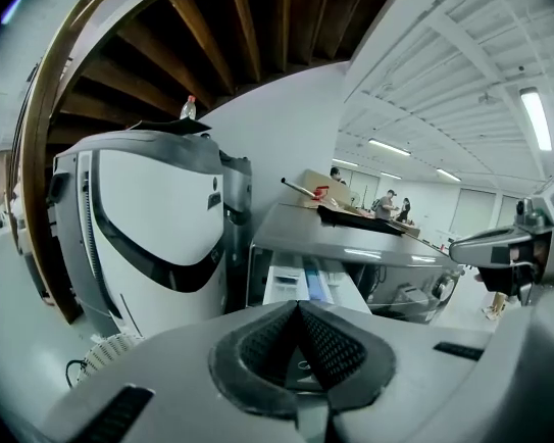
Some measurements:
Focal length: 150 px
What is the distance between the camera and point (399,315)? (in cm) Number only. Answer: 25.1
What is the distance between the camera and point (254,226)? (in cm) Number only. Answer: 174.5
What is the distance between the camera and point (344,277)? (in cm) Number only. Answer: 26.6
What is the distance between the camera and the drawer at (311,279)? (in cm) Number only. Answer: 27.4
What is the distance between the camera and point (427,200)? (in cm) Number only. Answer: 386.3
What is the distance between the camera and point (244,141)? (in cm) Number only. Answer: 146.6
